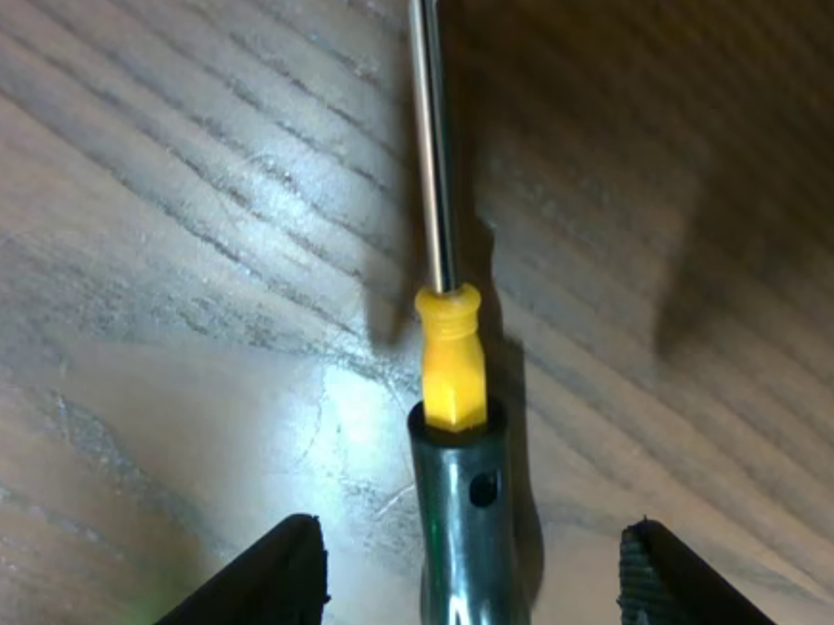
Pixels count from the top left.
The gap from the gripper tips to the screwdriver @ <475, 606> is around 0.029m.
